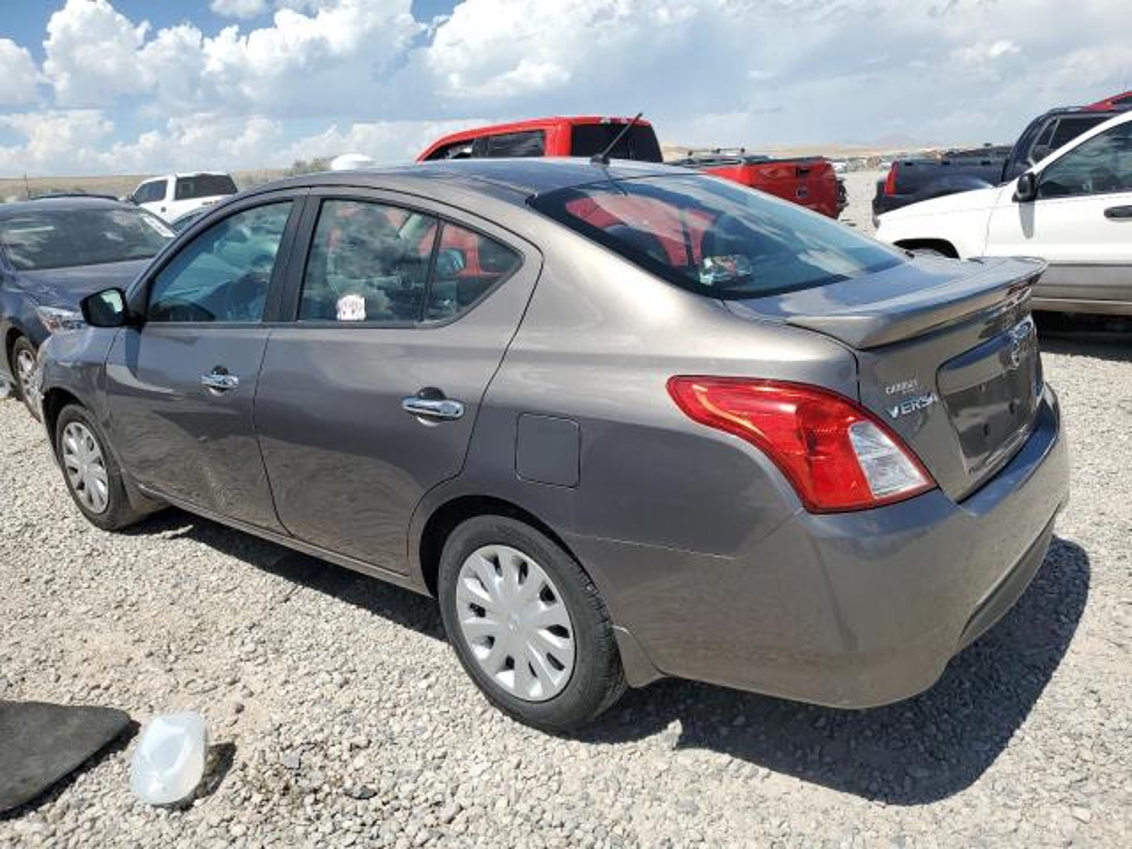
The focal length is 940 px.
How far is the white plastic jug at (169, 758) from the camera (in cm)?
283.2
